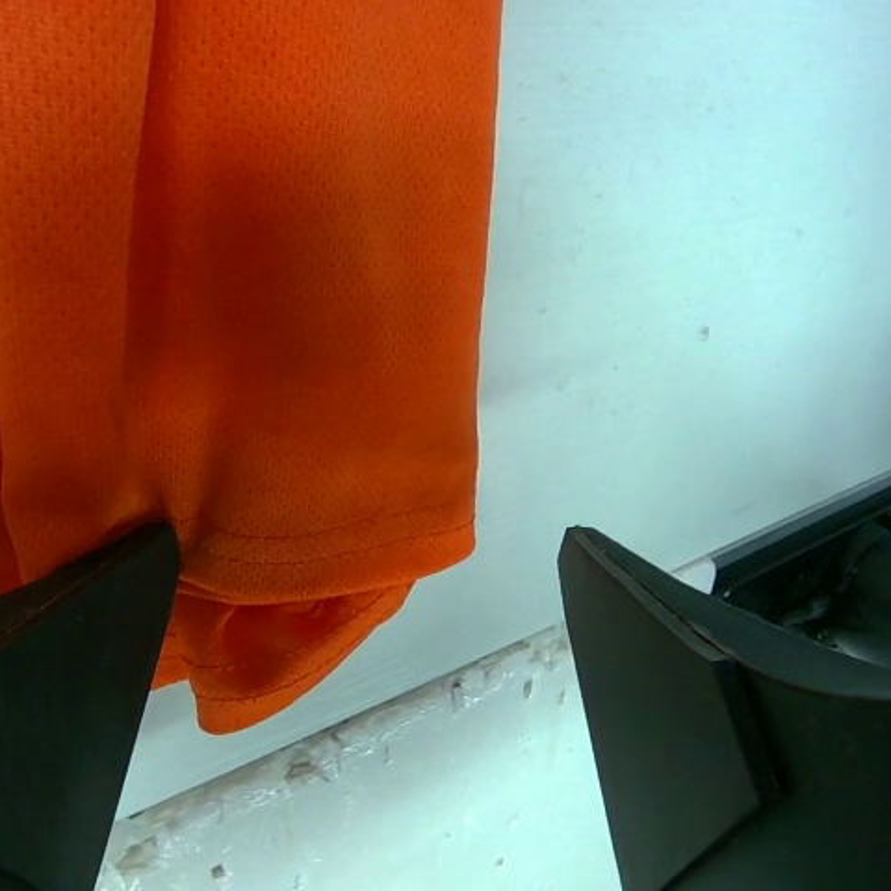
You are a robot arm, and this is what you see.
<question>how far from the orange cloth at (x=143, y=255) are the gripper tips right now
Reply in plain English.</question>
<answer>The gap from the gripper tips to the orange cloth is around 6.9cm.</answer>
